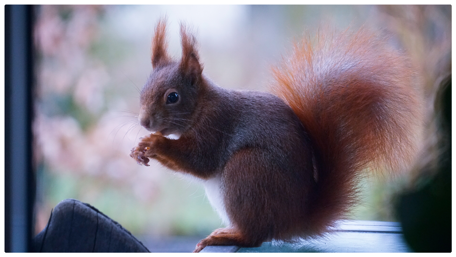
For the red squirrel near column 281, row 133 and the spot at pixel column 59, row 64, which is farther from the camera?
the spot at pixel column 59, row 64

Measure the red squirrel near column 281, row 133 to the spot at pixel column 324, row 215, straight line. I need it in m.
0.078 m

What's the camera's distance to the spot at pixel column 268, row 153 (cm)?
40.4 cm

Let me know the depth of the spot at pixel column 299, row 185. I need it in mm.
409 mm

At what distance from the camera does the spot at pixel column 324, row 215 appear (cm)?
42.4 cm

